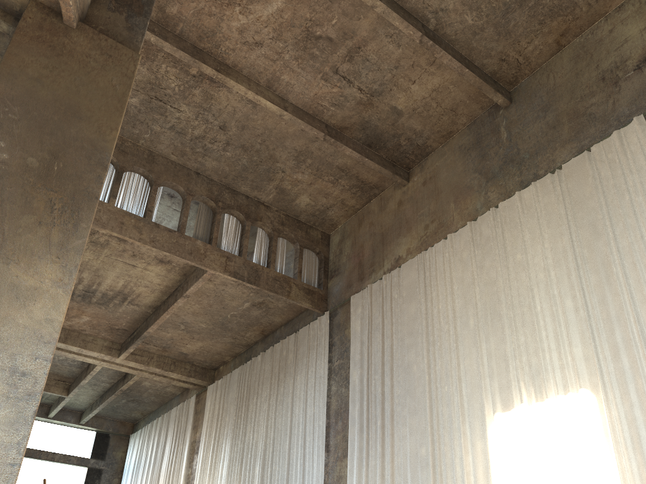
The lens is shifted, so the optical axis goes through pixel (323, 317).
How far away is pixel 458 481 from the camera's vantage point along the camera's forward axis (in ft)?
32.2

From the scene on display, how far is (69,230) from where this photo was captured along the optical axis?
4.72m

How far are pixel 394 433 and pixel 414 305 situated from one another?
2.85 m

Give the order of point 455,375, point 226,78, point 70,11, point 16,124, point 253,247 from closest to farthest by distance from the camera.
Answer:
point 16,124
point 70,11
point 455,375
point 226,78
point 253,247

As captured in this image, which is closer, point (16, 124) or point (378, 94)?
point (16, 124)

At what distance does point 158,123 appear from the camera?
13.4 m

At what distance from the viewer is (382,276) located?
44.9 feet

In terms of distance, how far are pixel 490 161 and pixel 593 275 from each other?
4191mm

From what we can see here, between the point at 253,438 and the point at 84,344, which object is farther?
the point at 84,344

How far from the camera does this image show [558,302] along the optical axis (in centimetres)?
931

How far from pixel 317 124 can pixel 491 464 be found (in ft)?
27.6

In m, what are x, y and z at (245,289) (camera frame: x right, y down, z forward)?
(-2.20, -0.78, 15.81)

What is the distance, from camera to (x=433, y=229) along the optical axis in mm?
12895

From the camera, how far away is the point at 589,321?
8.65 metres

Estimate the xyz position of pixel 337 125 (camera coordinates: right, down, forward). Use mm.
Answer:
(354, -4564, 13222)

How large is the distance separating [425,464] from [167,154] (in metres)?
9.90

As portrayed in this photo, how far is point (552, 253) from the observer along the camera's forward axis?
9655mm

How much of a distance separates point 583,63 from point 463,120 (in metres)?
2.87

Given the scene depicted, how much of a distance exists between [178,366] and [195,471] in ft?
12.6

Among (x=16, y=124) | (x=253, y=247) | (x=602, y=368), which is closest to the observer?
(x=16, y=124)

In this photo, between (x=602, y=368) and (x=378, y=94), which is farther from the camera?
(x=378, y=94)

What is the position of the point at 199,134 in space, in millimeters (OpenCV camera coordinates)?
(-3048, -4488, 13632)

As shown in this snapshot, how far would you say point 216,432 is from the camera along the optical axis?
62.5 feet
